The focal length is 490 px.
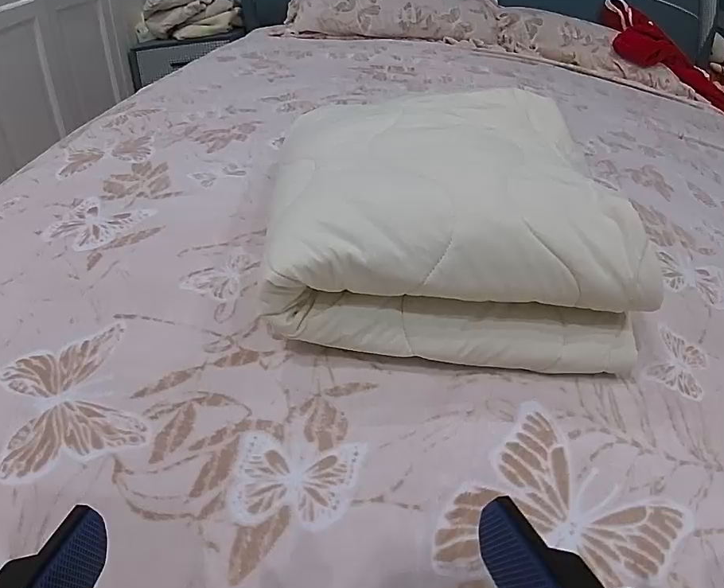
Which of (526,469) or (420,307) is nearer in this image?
(526,469)

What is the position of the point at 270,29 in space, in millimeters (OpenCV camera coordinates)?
(-277, -918, 1493)

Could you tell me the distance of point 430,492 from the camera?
237 mm

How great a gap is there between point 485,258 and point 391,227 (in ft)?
0.183

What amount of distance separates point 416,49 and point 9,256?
3.854ft

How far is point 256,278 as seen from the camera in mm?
381

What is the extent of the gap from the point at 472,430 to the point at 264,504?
12.4 centimetres

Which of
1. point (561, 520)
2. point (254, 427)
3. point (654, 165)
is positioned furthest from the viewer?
point (654, 165)

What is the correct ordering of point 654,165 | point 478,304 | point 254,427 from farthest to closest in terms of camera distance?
point 654,165 → point 478,304 → point 254,427

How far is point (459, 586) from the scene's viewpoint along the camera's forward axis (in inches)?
7.78

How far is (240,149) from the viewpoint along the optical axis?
59.9cm

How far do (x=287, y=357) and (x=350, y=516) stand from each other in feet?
0.391

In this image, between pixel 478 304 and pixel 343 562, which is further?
pixel 478 304

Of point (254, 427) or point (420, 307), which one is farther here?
point (420, 307)

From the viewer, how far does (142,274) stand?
0.380m

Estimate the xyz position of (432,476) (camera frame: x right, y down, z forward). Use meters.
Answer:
(0.039, 0.094, 0.245)

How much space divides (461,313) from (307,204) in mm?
114

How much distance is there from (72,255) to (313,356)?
0.875ft

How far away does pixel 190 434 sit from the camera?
25.6 centimetres

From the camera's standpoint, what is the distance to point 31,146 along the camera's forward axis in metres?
1.247

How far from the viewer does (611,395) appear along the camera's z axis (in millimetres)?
301

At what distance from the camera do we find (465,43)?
135.4cm

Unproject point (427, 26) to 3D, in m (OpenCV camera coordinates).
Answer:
(0.229, -0.838, 1.367)
